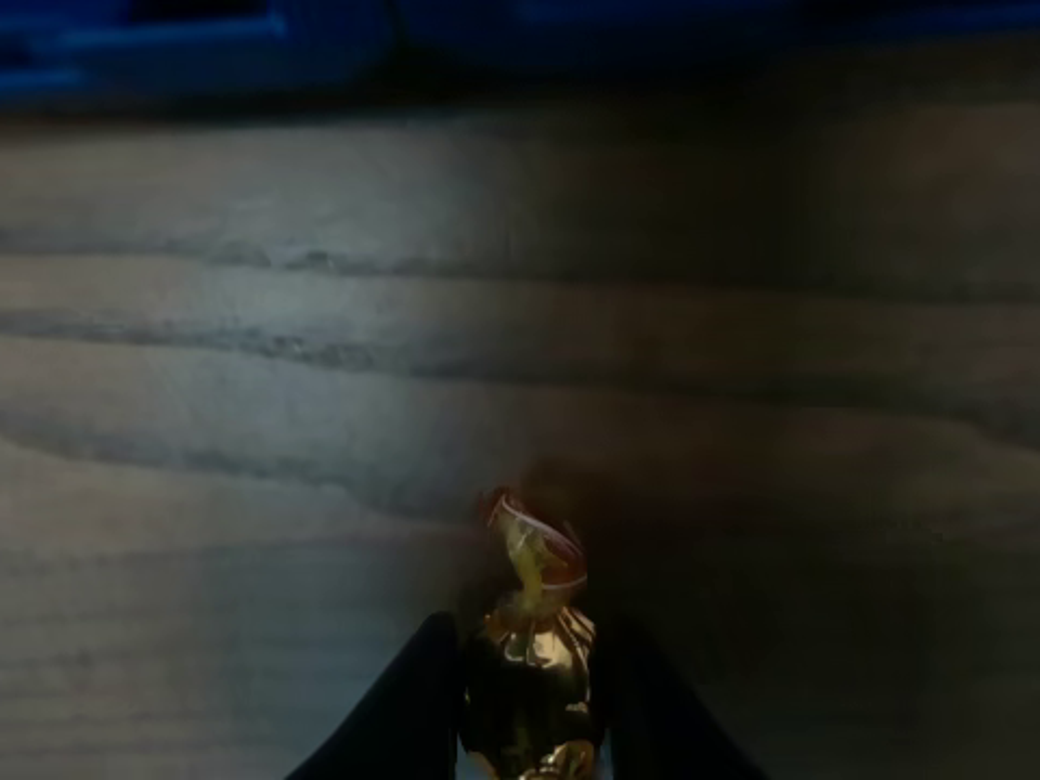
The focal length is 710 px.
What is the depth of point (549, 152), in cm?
9.3
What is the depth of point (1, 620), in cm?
10.6
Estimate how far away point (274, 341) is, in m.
0.10
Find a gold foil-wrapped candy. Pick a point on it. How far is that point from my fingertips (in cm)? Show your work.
Where the fingertips would meet: at (550, 615), depth ≈ 9.9 cm
Gold foil-wrapped candy: at (531, 724), depth ≈ 8.4 cm
Forward = object depth − fingertip depth = 8.4 − 9.9 = -1.5 cm
Right of the fingertips ≈ -0.2 cm
Down from the fingertips ≈ 0.8 cm
Straight-line distance = √(forward² + right² + down²) = √((-1.5)² + (-0.2)² + 0.8²) = 1.7 cm
